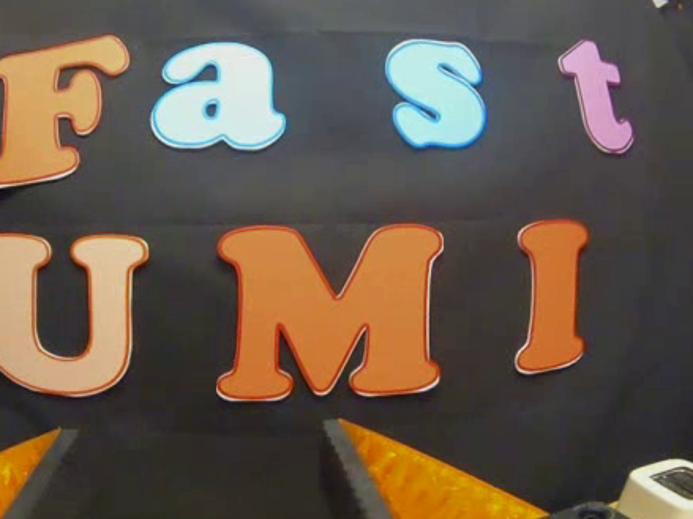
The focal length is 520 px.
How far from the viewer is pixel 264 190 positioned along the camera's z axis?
742mm

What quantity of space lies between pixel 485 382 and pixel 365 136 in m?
0.485

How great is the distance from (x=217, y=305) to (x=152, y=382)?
16.7 centimetres

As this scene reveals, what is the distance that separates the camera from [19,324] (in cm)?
65.8

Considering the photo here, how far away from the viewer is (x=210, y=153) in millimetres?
733

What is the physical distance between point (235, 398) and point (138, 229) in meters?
0.325

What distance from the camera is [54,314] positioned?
672 millimetres

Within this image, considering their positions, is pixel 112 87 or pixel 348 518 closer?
pixel 348 518

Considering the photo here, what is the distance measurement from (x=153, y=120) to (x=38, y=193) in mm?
230

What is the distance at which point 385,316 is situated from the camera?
2.496 ft

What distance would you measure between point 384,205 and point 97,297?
1.523 feet

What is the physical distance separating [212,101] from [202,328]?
0.402m

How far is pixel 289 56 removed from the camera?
77.1cm

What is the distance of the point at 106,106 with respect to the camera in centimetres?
70.8

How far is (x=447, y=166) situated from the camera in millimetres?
801

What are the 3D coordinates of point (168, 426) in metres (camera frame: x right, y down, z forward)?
(-0.250, 0.295, 0.695)

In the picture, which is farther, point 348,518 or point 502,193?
point 502,193

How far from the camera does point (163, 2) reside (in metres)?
0.751

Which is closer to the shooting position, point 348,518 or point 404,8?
point 348,518

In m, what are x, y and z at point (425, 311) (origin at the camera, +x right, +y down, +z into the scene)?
(0.124, 0.091, 0.773)

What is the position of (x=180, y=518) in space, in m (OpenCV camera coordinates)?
(-0.223, 0.479, 0.682)
